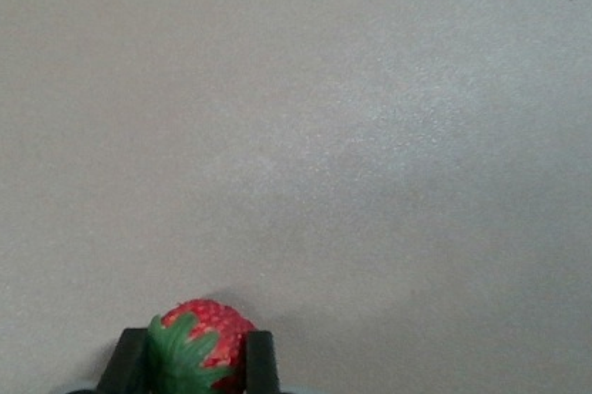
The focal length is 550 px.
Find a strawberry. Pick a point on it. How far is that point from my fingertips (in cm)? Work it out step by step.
Where the fingertips would meet: at (196, 383), depth ≈ 16.4 cm
Strawberry: at (194, 357), depth ≈ 14.4 cm
Forward = object depth - fingertip depth = 14.4 - 16.4 = -2.0 cm
Right of the fingertips ≈ 0.1 cm
Down from the fingertips ≈ -1.4 cm
Total distance = √(forward² + right² + down²) = √((-2.0)² + 0.1² + (-1.4)²) = 2.4 cm
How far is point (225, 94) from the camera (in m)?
0.188
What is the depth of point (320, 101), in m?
0.192
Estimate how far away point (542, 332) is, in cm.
18.4
